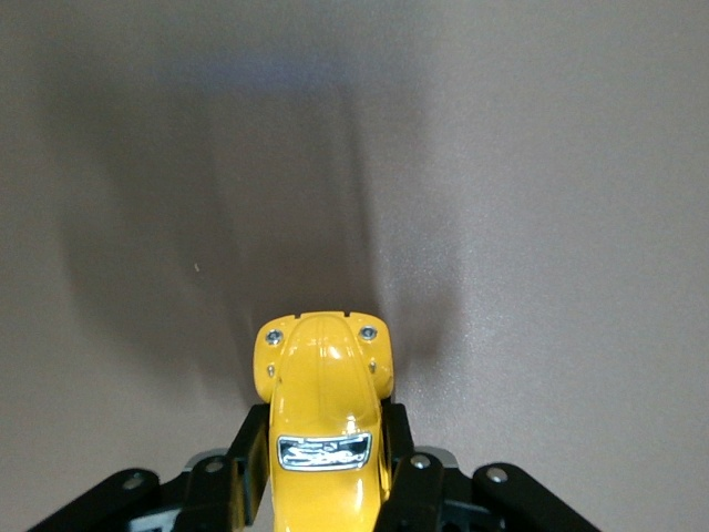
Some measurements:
Please tell me the depth of the point at x=655, y=193 as seen from the camera.
A: 14.6 centimeters B: 31.9 centimeters
A: 14.6 centimeters
depth of the point at x=489, y=164
A: 5.9 centimeters B: 9.2 centimeters C: 3.7 centimeters D: 14.4 centimeters
D: 14.4 centimeters
Figure out whether the point at x=310, y=407 or the point at x=632, y=430 is nearer the camera.
A: the point at x=310, y=407 B: the point at x=632, y=430
A: the point at x=310, y=407
Say the depth of the point at x=182, y=186.
A: 14.5 centimeters B: 9.8 centimeters C: 21.6 centimeters
A: 14.5 centimeters
